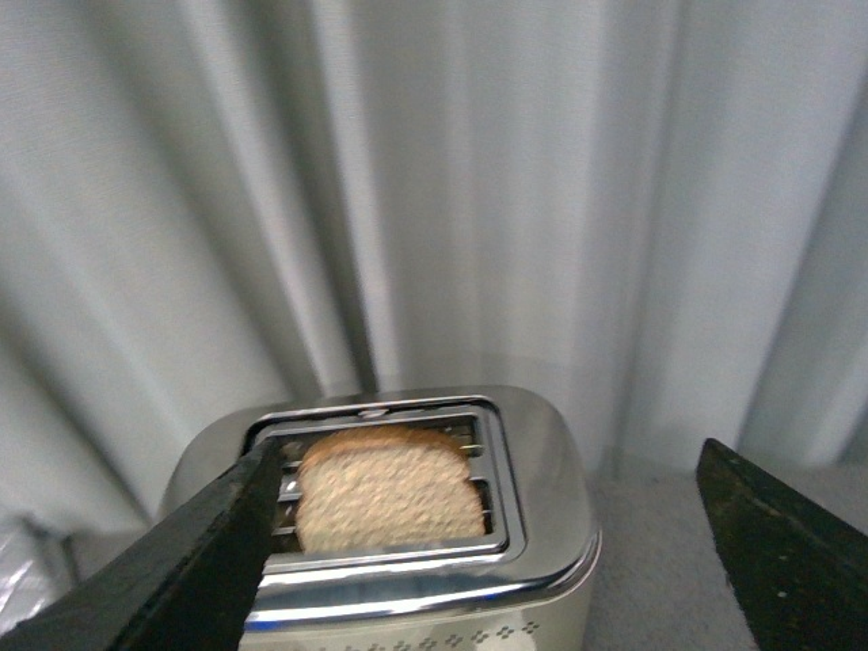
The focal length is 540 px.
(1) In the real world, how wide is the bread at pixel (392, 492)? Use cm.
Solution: approx. 10.0 centimetres
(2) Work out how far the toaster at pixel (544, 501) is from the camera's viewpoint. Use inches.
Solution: approx. 12.0 inches
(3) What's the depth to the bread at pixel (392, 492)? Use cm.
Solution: approx. 31.3 centimetres
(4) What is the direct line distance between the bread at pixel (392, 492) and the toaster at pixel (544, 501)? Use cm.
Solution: approx. 8.7 centimetres
